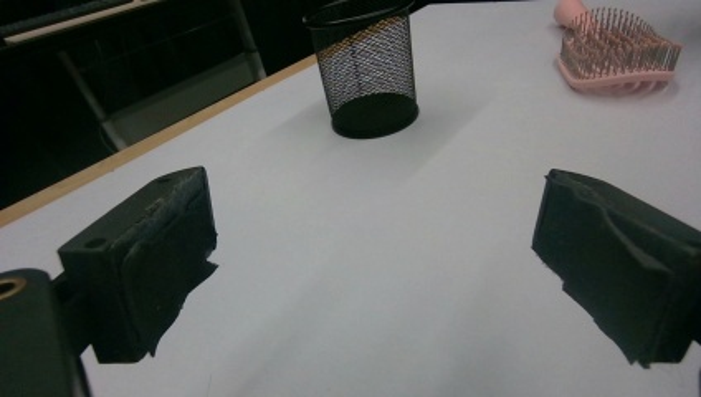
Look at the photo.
How far does the brush near (x=617, y=50) lie from the point of view of this shot?
(A) 30.5 centimeters
(B) 54.5 centimeters
=> A
Distance of the cup near (x=369, y=70) from the lens?
(A) 14.7 centimeters
(B) 28.7 centimeters
=> B
Is point (x=582, y=93) farther from the camera than point (x=301, y=338), or is it the other way around?
(A) point (x=582, y=93)
(B) point (x=301, y=338)
=> A
point (x=617, y=214) or point (x=516, y=343) nearer to camera
(A) point (x=617, y=214)
(B) point (x=516, y=343)
=> A
